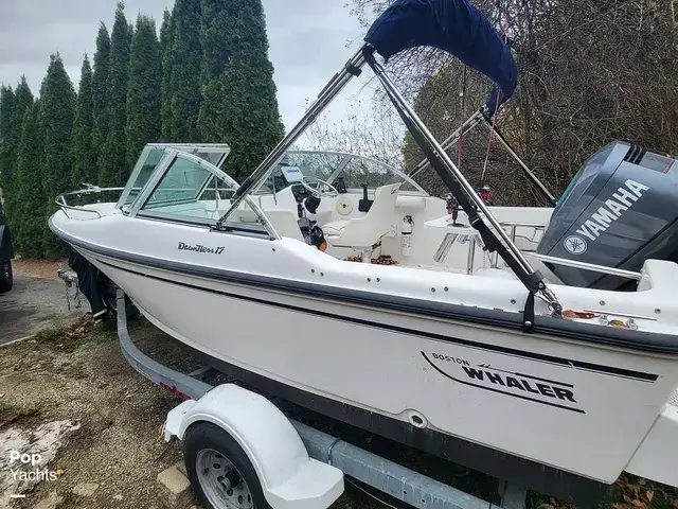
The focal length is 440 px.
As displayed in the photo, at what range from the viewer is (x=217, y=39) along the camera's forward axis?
20.7 ft

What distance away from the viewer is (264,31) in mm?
6465

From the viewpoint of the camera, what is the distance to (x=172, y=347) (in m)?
4.05

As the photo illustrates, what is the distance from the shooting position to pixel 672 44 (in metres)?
3.83

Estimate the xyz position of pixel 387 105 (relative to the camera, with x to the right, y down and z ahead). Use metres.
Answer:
(0.63, -1.94, 5.77)

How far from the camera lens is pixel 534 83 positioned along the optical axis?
4508 millimetres

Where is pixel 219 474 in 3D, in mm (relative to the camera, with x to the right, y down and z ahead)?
(-596, 1100, 2221)

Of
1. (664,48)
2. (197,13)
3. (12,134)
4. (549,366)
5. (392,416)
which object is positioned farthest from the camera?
(12,134)

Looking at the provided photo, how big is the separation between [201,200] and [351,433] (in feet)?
6.00

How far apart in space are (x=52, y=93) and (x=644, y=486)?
1195 centimetres

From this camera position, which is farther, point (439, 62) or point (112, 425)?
point (439, 62)

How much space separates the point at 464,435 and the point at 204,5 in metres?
6.63

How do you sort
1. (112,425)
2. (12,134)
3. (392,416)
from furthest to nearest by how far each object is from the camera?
(12,134) > (112,425) > (392,416)

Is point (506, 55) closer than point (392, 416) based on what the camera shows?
No

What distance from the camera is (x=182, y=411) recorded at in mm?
2393

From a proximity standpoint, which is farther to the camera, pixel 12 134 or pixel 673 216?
pixel 12 134

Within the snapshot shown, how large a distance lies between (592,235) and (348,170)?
2.64 meters

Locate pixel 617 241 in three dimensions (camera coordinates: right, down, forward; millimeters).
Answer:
(1114, -53, 1777)

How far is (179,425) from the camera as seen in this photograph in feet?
7.50

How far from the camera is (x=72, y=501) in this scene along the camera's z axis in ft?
7.55

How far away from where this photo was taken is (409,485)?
6.04ft

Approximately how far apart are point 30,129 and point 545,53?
1122 cm

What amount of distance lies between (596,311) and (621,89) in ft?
10.9
